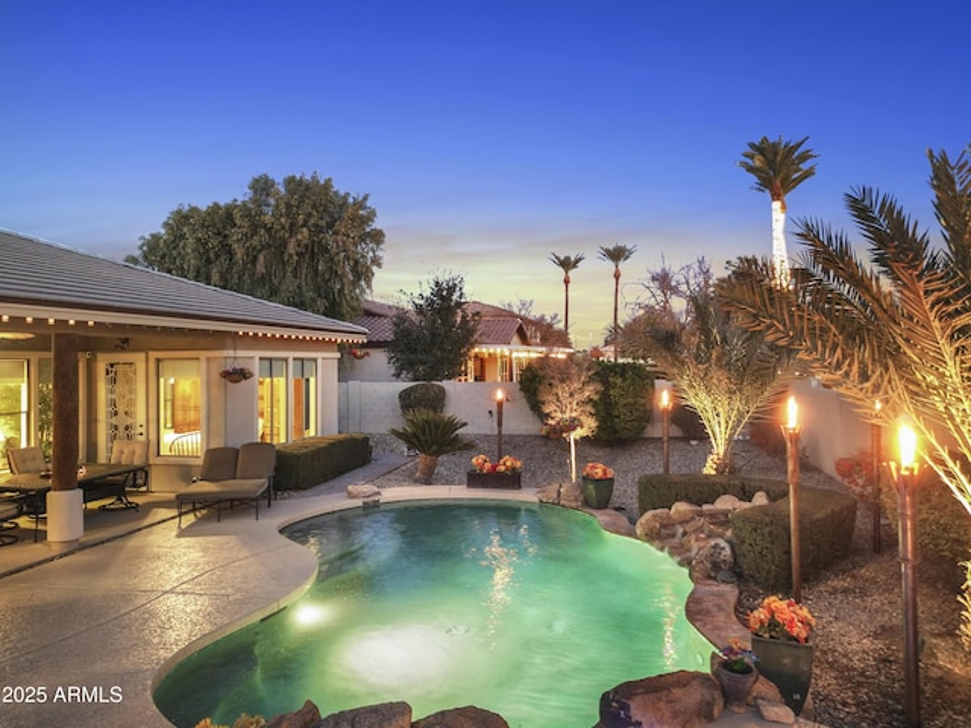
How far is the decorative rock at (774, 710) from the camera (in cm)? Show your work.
Opposite edges: (757, 708), (795, 717)
Real size ≈ 26.3 cm
Size in pixels = sqrt((795 - 757)^2 + (717 - 708)^2) = 39 px
Focal length ≈ 630 px
Distance = focal length * real size / size in pixels = 630 * 26.3 / 39 = 424.8 cm
